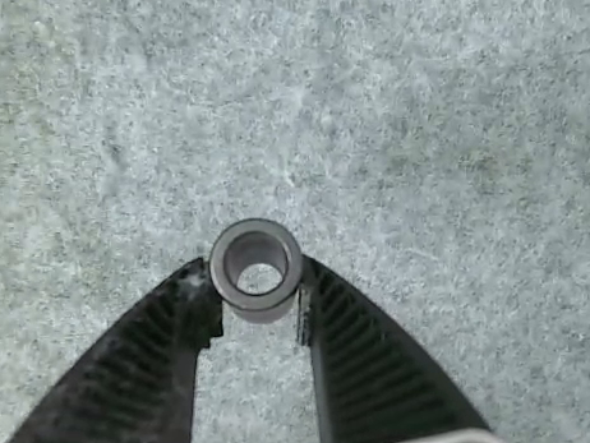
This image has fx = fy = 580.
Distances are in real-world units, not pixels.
the point at [538, 314] distance from the point at [325, 272] = 5 in
the point at [249, 170]/the grey metal tube at [257, 243] farther from lens = The point at [249, 170]
the point at [249, 170] to the point at [355, 367] straight line = 4 in
the point at [110, 197] z-depth = 8 in
